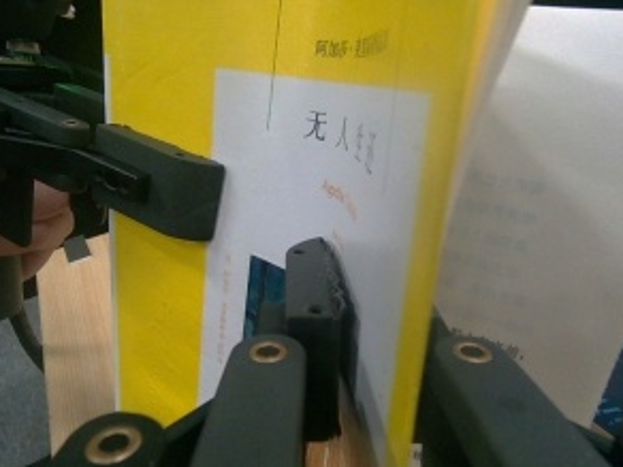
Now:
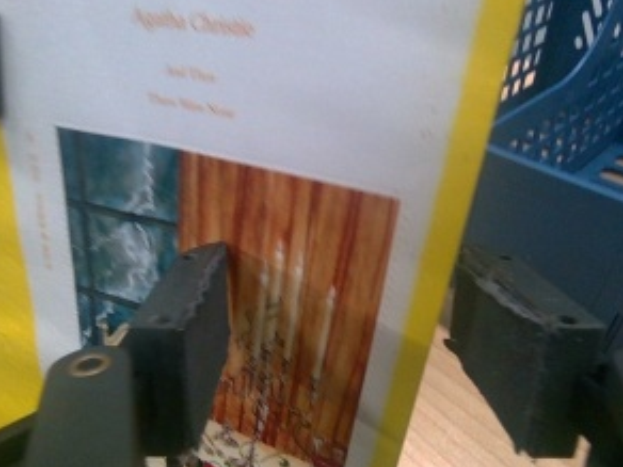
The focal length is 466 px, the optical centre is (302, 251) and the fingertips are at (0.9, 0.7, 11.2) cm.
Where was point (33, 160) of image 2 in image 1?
[225, 276]
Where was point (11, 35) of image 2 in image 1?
[233, 183]
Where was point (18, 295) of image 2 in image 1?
[188, 378]
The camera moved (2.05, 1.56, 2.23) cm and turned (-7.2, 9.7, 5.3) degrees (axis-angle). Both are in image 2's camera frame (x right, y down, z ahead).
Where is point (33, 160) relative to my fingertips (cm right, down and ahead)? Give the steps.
Same point in image 1: (225, 276)
Lens distortion: small
Without the rotation = (225, 276) rotated by (7.2, -9.7, -5.3) degrees = (141, 228)
Parallax in x = 141 - 33 = 108 px
Pixels from centre = 141 - 302 = -161 px
Depth = (focal length · move right - pixels from centre · move ahead) / parallax = (466 · 2.05 - (-161) · 2.23) / 108 = (955.3 - (-359.03)) / 108 = 1314.33 / 108 = 12.2 cm
Right of the camera = (x - centre x) · depth / focal length = (33 - 302) · 12.2 / 466 = -7.0 cm
Down from the camera = (y - centre y) · depth / focal length = (160 - 251) · 12.2 / 466 = -2.4 cm
From the fingertips = (right, down, depth) - fingertips = (-7.0, -2.4, 12.2) - (0.9, 0.7, 11.2) = (-7.9, -3.1, 1.0) cm
If I closed now, would that point be between the fingertips? no
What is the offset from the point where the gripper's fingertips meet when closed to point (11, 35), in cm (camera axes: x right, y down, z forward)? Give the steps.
Same point in image 1: (233, 183)
Lens distortion: small
Without the rotation = (233, 183) rotated by (7.2, -9.7, -5.3) degrees = (137, 128)
Parallax in x = 137 - 11 = 126 px
Pixels from centre = 137 - 302 = -165 px
Depth = (focal length · move right - pixels from centre · move ahead) / parallax = (466 · 2.05 - (-165) · 2.23) / 126 = (955.3 - (-367.95)) / 126 = 1323.25 / 126 = 10.5 cm
Right of the camera = (x - centre x) · depth / focal length = (11 - 302) · 10.5 / 466 = -6.6 cm
Down from the camera = (y - centre y) · depth / focal length = (35 - 251) · 10.5 / 466 = -4.9 cm
From the fingertips = (right, down, depth) - fingertips = (-6.6, -4.9, 10.5) - (0.9, 0.7, 11.2) = (-7.5, -5.6, -0.7) cm
If I closed now, would that point be between the fingertips? no
